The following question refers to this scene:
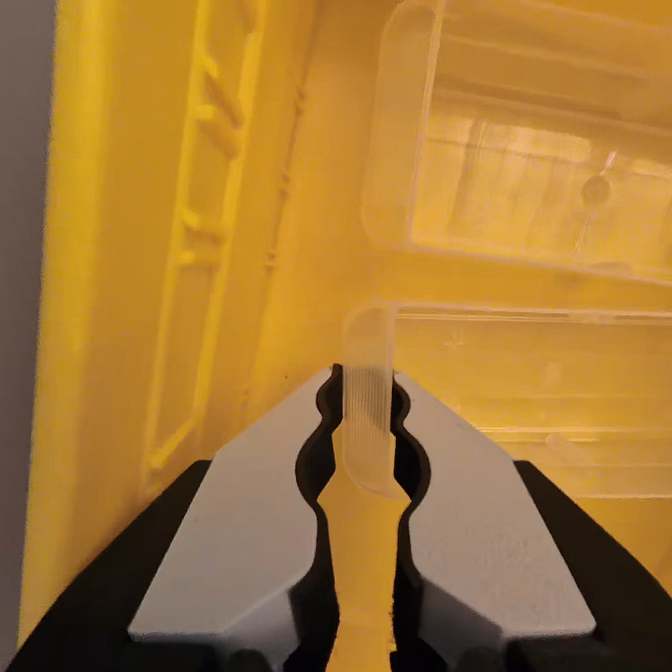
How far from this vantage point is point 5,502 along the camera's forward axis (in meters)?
0.177

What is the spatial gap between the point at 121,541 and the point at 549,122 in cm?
16.4

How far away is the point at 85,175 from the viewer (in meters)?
0.061

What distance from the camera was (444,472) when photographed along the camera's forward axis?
3.44 inches

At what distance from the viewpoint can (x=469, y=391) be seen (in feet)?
0.531

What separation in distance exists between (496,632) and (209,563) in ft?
0.147

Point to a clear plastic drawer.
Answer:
[594,395]

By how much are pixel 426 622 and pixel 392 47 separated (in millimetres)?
151

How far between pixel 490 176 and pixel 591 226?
3.9 cm

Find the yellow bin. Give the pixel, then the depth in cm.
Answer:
[191,158], 8.6 cm

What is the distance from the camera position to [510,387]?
0.162 metres

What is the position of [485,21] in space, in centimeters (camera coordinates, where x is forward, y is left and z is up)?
(14.3, -4.3, 8.6)

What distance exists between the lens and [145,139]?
0.071 metres

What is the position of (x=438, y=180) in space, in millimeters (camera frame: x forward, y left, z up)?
(155, -34, 48)

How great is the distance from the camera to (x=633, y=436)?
161mm

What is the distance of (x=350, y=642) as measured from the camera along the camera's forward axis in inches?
7.11
